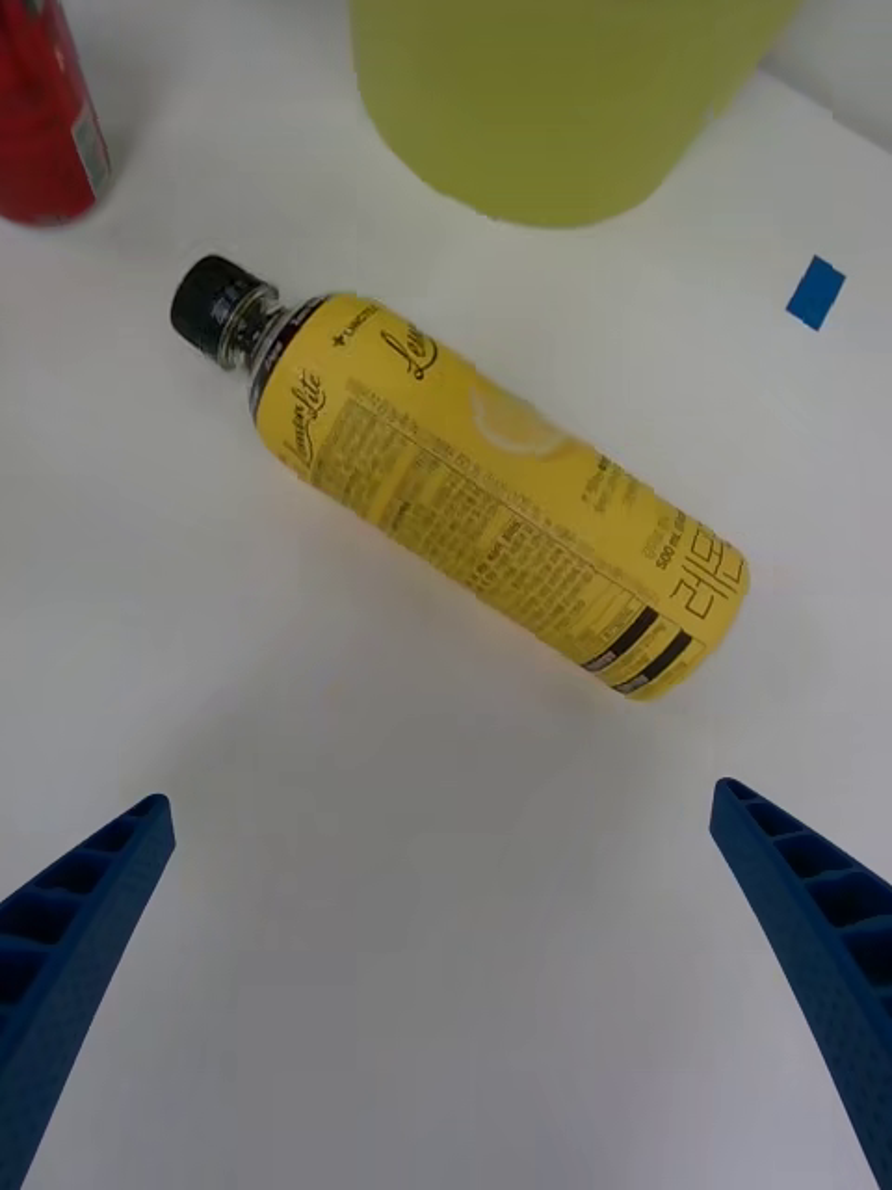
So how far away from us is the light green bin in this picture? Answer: 247mm
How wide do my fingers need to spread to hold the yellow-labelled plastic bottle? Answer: 59mm
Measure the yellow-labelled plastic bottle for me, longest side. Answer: 207mm
